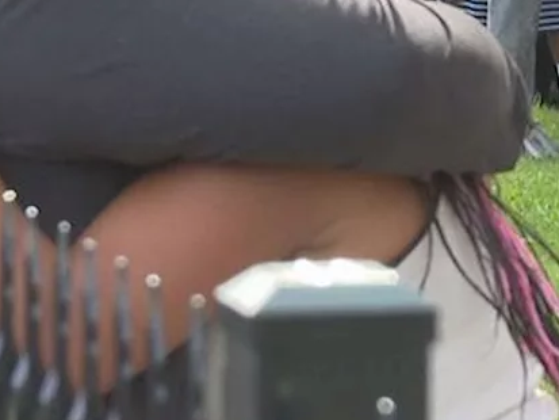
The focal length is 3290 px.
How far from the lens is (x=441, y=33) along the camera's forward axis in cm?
285

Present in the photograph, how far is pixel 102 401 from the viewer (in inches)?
90.9

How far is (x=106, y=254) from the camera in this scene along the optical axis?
2808 mm

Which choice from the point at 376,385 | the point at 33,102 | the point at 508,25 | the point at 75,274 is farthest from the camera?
the point at 508,25

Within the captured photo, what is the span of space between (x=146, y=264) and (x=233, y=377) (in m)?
0.97

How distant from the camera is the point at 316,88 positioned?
2742mm

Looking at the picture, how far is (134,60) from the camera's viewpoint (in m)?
2.78

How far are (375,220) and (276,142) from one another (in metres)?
0.18

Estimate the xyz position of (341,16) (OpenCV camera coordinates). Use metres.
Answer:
(0.05, -0.16, 2.78)

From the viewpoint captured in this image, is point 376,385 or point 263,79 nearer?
point 376,385

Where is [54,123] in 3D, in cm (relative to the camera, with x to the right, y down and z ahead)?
(-19, -7, 286)

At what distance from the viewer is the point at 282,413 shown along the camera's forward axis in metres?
1.81

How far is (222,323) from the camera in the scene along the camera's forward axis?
73.1 inches

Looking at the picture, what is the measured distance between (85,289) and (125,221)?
0.50m

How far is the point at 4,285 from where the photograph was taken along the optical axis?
2523mm

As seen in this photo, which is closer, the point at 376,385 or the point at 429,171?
the point at 376,385

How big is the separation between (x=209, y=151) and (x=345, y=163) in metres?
0.12

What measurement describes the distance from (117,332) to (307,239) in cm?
57

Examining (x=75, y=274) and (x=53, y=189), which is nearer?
(x=75, y=274)

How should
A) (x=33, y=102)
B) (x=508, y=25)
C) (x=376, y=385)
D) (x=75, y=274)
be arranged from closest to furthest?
(x=376, y=385), (x=75, y=274), (x=33, y=102), (x=508, y=25)

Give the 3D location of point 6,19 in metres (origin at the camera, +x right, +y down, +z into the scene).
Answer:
(-0.24, -0.17, 2.91)

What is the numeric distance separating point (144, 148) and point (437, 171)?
27cm

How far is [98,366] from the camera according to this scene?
233cm
